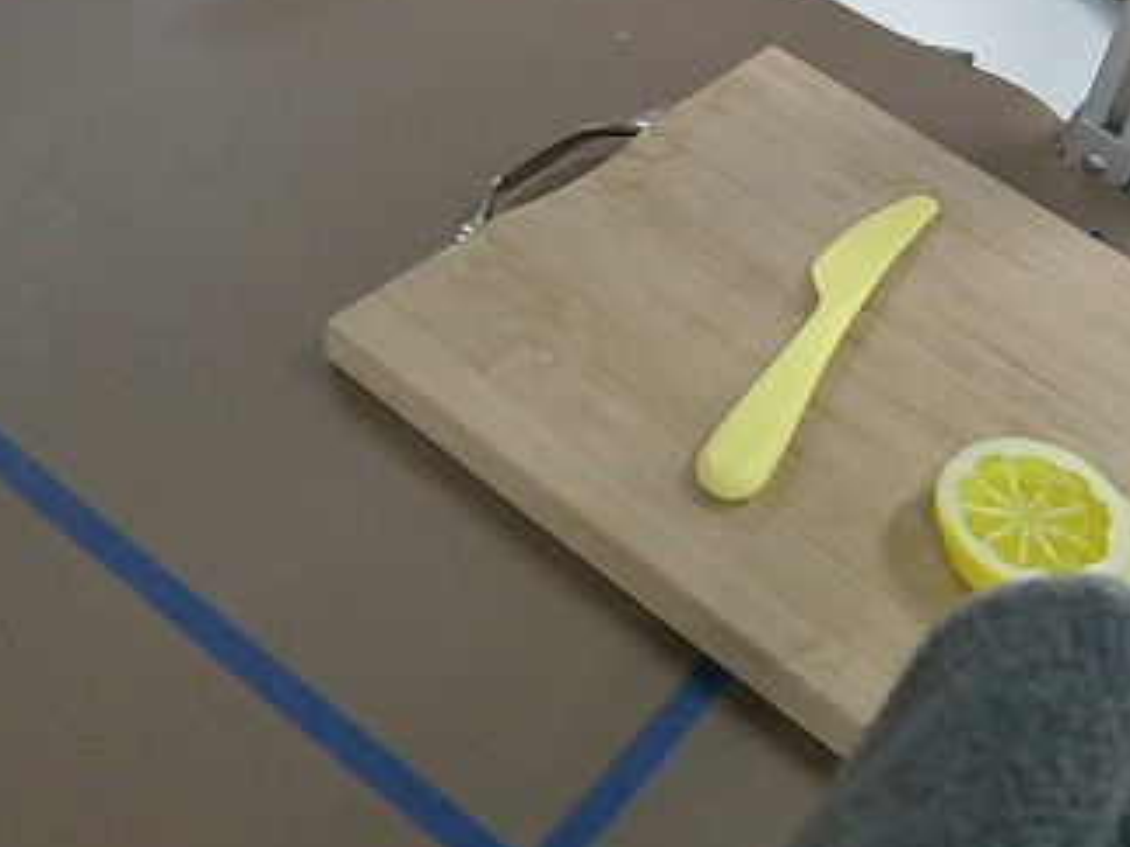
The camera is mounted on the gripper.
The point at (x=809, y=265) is 1.5 cm above the work surface.
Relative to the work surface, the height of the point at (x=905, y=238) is 1.9 cm.
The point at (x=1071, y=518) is 3.3 cm above the work surface.
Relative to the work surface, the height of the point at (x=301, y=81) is 0.0 cm.
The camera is 38.6 cm above the work surface.
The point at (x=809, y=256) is 1.5 cm above the work surface.
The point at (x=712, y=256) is 1.5 cm above the work surface.
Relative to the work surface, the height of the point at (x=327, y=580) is 0.0 cm.
